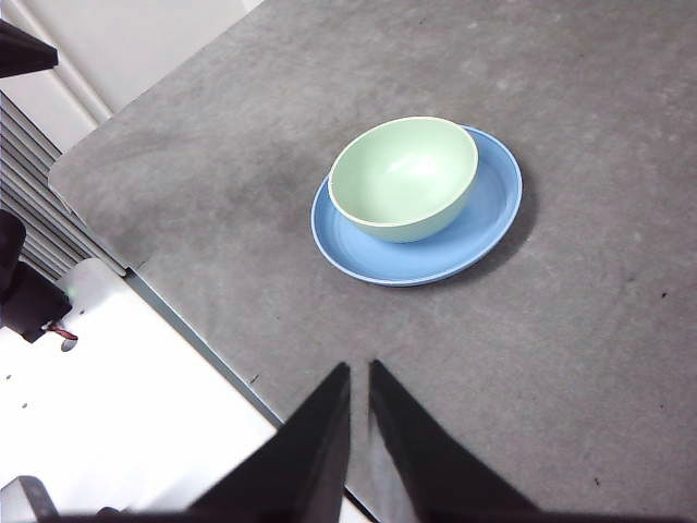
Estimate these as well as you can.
what is distance of the surface at 623,239 to the camera
(in millimeters) Format: JSON -> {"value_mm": 397}
what is distance of the surface at 113,477 to the camera
(in millimeters) Format: JSON -> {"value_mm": 398}
what is distance of the surface at 656,467 to the camera
(in millimeters) Format: JSON -> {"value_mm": 303}
what is distance of the surface at 356,408 to the camera
(in millimeters) Format: JSON -> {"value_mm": 378}
what is distance of the surface at 615,491 to the camera
(in millimeters) Format: JSON -> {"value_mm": 301}
what is distance of the surface at 3,257 to the camera
(in millimeters) Format: JSON -> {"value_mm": 436}
The surface at 279,222: less than 800 millimetres from camera? Format: JSON -> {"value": true}
